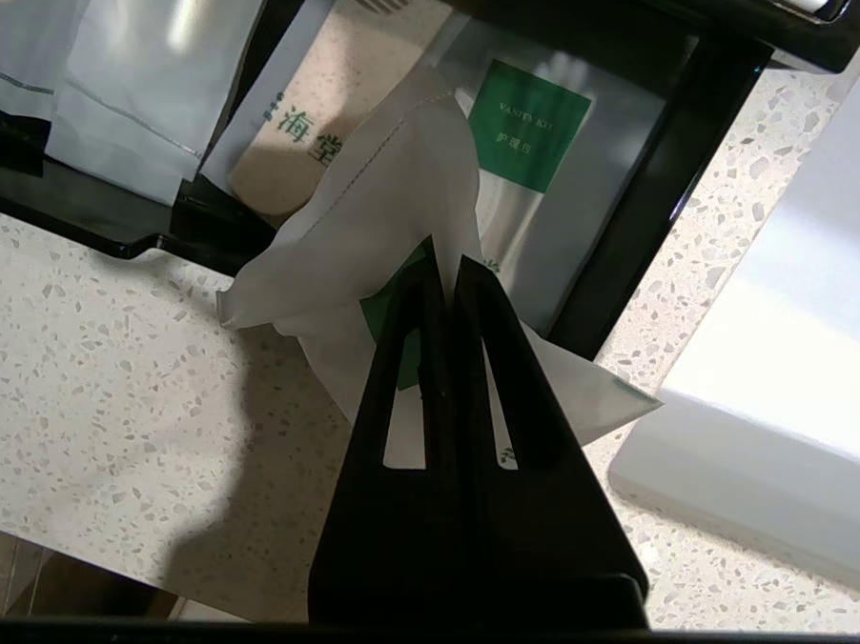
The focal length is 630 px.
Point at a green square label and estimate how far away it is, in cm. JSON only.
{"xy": [526, 116], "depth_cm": 17.2}
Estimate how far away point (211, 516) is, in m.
0.264
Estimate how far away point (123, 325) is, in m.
0.234
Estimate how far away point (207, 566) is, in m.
0.274
